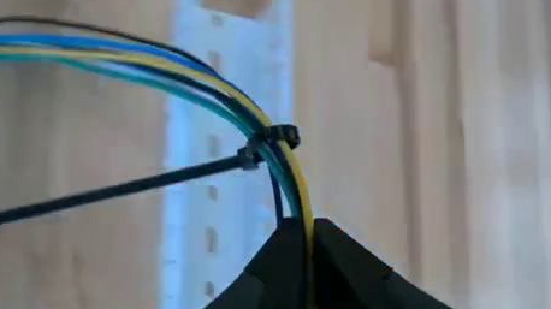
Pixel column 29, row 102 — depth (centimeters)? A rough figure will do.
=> 18
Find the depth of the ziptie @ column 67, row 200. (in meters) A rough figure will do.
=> 0.18
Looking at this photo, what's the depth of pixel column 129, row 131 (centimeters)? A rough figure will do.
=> 20
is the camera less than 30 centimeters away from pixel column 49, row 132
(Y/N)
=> Y
